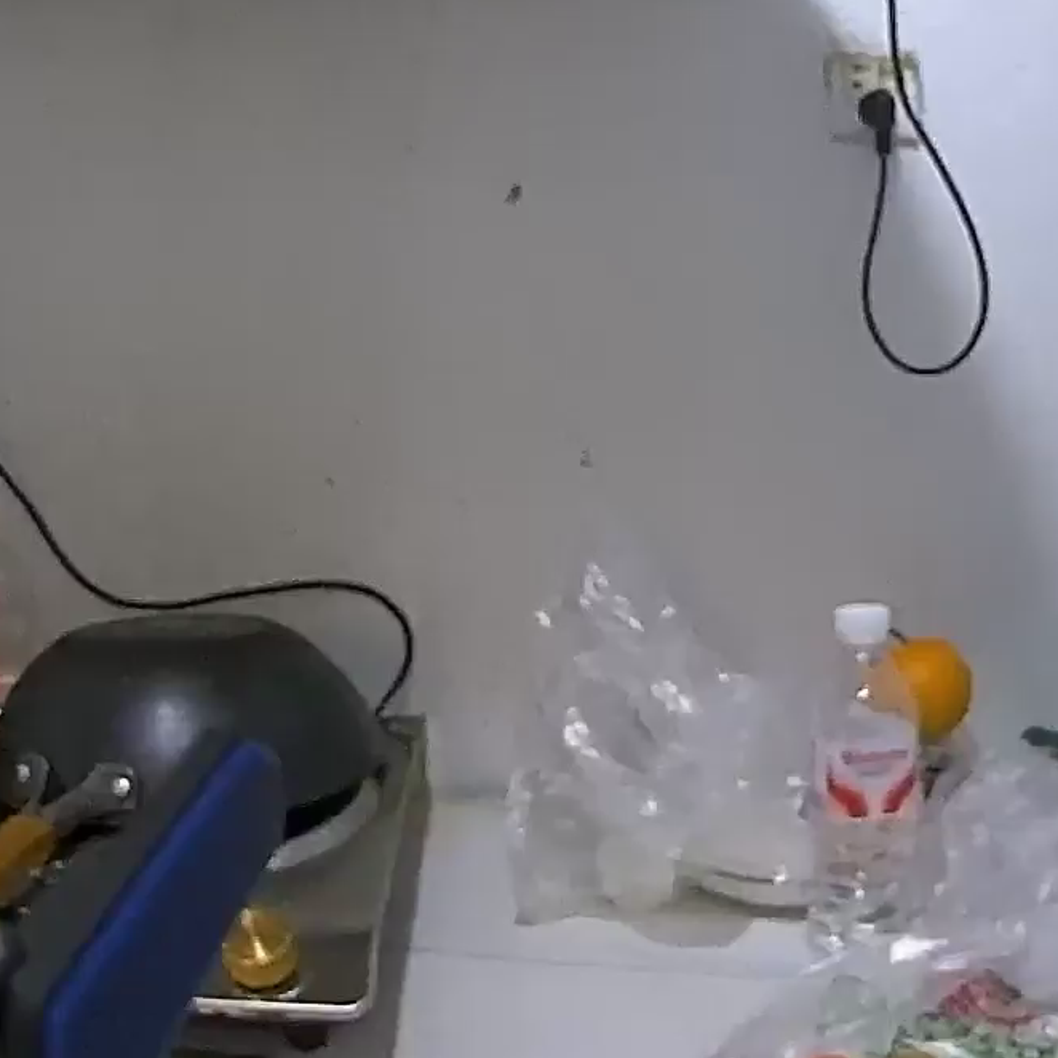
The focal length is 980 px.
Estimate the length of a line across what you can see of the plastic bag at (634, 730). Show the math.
Actual span ≈ 16.9 cm
Opposite edges: (525, 739), (788, 719)
Apparent span = √((788 − 525)² + (739 − 719)²) = 264 px
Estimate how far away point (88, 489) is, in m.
0.788
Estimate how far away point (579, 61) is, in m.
0.836
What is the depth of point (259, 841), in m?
0.103
